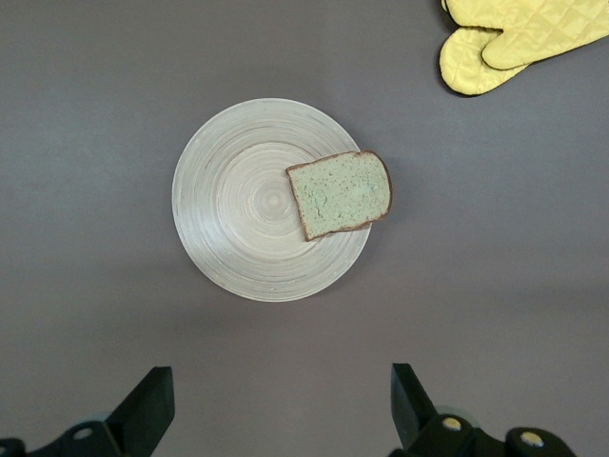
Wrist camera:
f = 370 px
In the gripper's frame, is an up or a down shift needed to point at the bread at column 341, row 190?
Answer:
up
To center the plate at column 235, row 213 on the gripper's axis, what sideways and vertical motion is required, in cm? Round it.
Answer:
left: 10, then up: 6
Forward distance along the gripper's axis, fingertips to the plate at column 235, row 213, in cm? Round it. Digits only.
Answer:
42
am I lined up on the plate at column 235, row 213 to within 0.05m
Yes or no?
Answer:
no
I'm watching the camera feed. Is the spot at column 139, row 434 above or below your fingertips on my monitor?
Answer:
below
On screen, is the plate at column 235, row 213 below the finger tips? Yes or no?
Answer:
no
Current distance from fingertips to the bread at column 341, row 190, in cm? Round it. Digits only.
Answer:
39
